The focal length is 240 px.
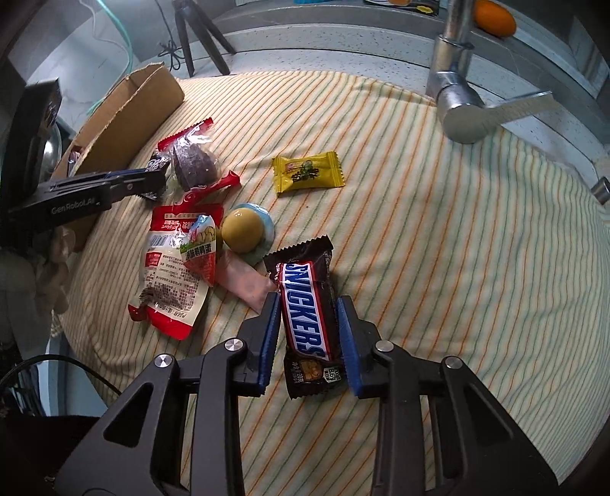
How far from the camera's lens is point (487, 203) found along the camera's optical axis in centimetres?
13.1

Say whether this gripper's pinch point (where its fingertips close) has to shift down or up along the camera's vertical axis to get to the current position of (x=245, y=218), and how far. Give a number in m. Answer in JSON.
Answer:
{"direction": "up", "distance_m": 0.050}

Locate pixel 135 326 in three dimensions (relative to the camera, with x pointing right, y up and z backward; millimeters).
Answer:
(-145, -72, -150)

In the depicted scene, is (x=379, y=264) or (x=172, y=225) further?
(x=172, y=225)

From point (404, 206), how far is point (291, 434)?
16.3cm

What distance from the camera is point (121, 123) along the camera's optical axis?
0.18 meters

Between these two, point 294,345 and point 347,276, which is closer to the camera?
point 294,345

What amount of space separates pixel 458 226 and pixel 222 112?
243mm

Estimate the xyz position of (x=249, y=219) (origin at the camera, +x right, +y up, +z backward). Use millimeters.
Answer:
(-35, 13, -142)

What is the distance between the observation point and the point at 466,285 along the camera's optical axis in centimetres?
11.9

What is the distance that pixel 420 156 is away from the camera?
0.15 meters

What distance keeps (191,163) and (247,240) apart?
7.6 cm

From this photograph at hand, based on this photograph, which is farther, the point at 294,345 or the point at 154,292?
the point at 154,292

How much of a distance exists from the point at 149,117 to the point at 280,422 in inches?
13.02

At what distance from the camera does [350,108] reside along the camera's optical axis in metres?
0.18

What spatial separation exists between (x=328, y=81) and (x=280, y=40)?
0.22 metres

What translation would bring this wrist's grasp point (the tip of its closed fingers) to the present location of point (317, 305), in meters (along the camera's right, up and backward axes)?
(0.004, 0.005, 0.016)

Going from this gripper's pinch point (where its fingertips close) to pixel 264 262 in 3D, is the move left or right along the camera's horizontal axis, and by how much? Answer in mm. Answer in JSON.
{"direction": "left", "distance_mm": 28}

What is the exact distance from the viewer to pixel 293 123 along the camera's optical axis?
0.18m

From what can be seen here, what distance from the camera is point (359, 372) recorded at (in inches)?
2.70

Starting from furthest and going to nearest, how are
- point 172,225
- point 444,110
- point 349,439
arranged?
point 172,225 → point 444,110 → point 349,439

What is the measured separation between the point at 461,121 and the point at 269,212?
6.25 inches

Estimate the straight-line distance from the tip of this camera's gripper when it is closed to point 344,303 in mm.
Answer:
26

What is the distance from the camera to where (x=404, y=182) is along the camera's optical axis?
0.15 metres

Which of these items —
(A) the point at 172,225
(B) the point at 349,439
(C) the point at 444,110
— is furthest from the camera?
(A) the point at 172,225

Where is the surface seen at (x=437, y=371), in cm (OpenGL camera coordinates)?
(4.6, -4.6, -6.4)

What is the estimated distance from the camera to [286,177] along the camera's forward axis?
0.16 m
